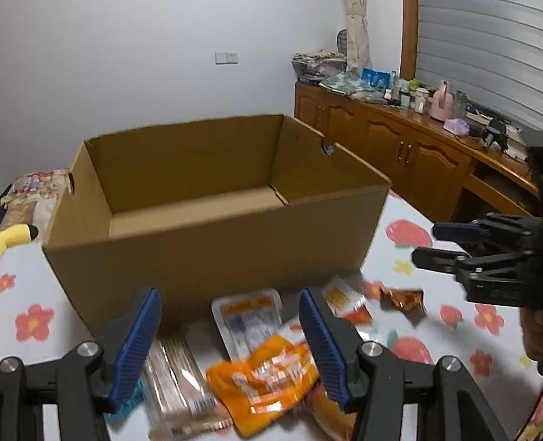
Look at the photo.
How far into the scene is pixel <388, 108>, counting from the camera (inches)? Approximately 59.5 in.
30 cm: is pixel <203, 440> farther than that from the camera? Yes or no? no
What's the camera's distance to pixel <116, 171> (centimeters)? About 35.6 cm.
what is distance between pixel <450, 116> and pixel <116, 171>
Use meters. I get 1.658 m.
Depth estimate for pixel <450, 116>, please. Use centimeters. Looks like 131.8 cm.
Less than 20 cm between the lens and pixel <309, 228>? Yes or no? no
